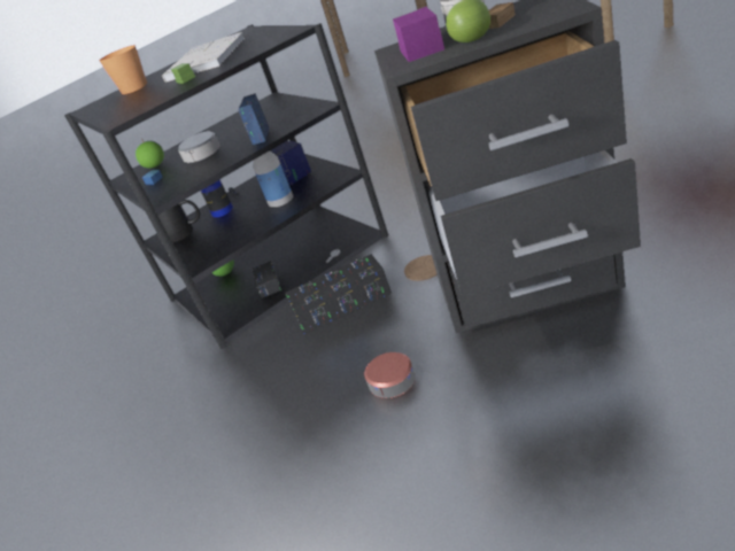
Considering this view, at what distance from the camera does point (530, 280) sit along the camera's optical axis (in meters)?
1.128

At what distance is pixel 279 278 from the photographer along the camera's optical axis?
1.509m

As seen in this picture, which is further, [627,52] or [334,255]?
[627,52]

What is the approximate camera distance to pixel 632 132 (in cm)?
161.6

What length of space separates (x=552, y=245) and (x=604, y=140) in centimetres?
15.7

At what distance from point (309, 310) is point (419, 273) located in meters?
0.254

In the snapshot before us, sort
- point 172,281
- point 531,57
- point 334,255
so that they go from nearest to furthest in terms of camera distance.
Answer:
point 531,57, point 334,255, point 172,281

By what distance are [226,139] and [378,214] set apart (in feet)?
1.277

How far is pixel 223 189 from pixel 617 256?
0.858 meters

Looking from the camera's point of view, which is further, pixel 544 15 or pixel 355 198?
pixel 355 198

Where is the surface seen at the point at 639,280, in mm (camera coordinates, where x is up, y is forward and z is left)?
(-9, 1172, -485)

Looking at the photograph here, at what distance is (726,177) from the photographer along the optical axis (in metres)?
1.352

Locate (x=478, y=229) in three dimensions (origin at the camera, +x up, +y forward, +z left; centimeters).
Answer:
(6.7, 92.7, -15.8)

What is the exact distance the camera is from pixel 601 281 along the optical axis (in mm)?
1142

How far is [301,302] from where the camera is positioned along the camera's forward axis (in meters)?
1.301

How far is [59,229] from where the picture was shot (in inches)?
89.30

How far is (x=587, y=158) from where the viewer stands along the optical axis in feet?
3.488
